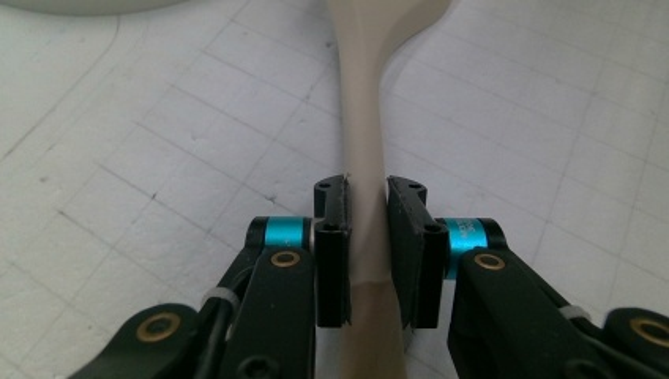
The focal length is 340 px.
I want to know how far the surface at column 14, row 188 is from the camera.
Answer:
118 mm
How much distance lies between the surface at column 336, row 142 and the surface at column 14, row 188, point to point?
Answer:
113 mm
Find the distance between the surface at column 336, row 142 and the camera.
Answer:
124 mm
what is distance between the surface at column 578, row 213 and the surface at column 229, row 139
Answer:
124 mm
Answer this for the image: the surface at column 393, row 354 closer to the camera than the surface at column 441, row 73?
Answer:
yes
